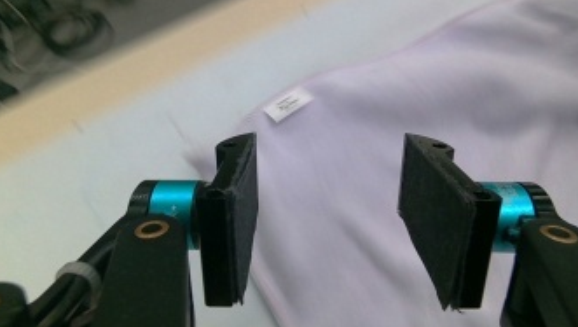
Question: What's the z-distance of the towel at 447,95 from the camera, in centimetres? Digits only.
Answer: 26

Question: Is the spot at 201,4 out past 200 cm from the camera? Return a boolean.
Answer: False

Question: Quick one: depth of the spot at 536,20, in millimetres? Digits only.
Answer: 299

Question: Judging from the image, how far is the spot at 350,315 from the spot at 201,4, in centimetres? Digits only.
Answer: 130

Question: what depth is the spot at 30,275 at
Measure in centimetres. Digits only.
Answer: 22

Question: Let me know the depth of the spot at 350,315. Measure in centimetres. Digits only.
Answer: 20

